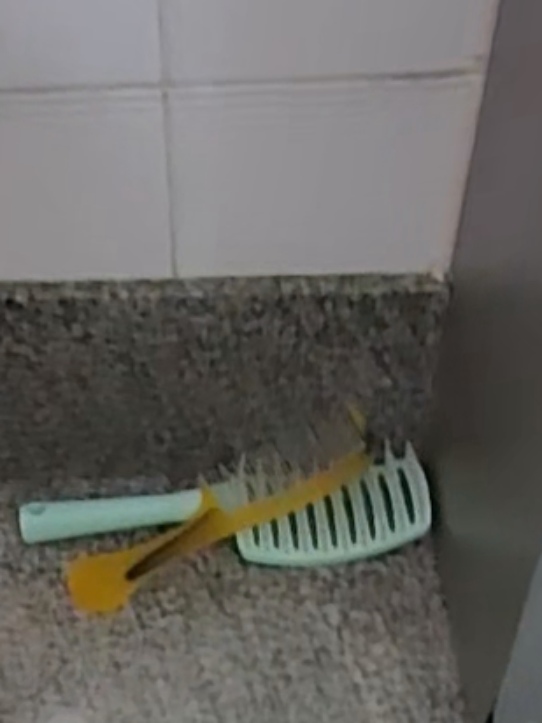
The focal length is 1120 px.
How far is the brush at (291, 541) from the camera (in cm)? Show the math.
Edge pixels: (21, 542), (429, 482)
Actual size across the line of sight ≈ 26.0 cm
Size in the image = √((429 − 21)² + (542 − 482)²) = 412 px
Depth = focal length × actual size / size in the image = 1120 × 26.0 / 412 = 70.7 cm
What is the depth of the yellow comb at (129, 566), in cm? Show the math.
Edge pixels: (64, 579), (370, 463)
Actual size across the line of sight ≈ 20.0 cm
Size in the image = √((370 − 64)² + (579 − 463)²) = 327 px
Depth = focal length × actual size / size in the image = 1120 × 20.0 / 327 = 68.5 cm
